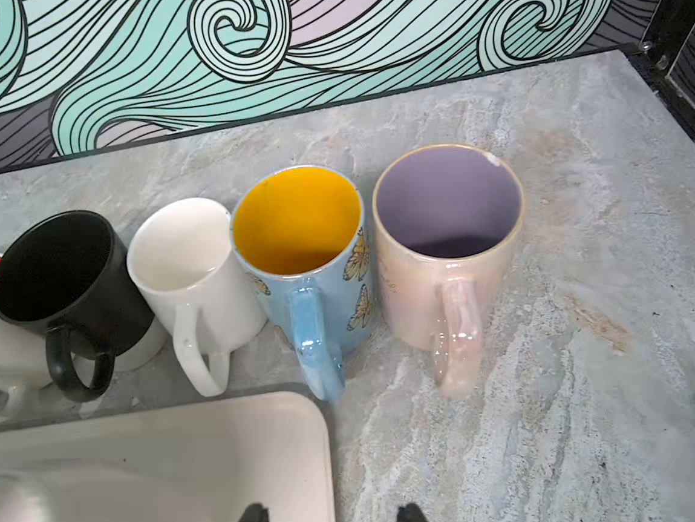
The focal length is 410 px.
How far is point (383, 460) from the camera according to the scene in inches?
10.73

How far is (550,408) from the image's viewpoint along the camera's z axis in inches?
11.06

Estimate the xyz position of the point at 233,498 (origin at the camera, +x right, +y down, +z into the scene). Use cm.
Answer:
(-7.8, 15.2, 26.5)

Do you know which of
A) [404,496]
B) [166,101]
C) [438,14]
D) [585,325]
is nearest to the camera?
[404,496]

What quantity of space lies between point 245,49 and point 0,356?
0.377 meters

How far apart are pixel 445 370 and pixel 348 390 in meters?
0.099

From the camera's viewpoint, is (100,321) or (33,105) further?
(33,105)

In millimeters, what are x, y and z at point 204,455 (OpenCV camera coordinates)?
(-104, 133, 284)

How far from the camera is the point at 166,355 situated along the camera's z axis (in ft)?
1.110

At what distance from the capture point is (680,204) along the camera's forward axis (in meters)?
0.363

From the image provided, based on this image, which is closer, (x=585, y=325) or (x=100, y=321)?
(x=100, y=321)

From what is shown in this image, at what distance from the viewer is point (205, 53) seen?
477mm

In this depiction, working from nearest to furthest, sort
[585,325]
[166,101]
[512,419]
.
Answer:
[512,419] < [585,325] < [166,101]

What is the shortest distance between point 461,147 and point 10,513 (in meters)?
0.266

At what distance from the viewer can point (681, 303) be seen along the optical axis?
0.313 meters

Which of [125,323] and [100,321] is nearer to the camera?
[100,321]

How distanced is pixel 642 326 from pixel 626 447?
0.087 m

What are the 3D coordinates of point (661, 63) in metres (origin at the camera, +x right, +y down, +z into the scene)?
(0.364, -0.213, 0.511)

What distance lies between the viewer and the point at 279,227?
293 mm

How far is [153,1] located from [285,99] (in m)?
0.165

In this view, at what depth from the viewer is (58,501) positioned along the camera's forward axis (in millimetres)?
128

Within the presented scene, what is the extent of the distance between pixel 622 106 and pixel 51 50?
1.998ft

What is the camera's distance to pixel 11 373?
0.297m
